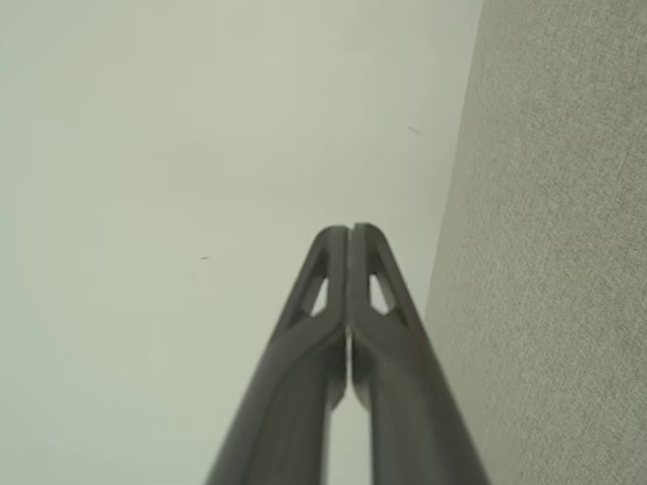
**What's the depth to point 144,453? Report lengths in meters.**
about 0.759 meters

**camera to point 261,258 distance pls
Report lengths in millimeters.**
about 698 millimeters

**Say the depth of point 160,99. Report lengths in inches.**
about 24.2 inches

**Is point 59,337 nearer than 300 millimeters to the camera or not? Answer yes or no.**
no

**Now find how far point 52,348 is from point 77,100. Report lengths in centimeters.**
about 29.9 centimeters

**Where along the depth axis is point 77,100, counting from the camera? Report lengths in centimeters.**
about 58.3 centimeters

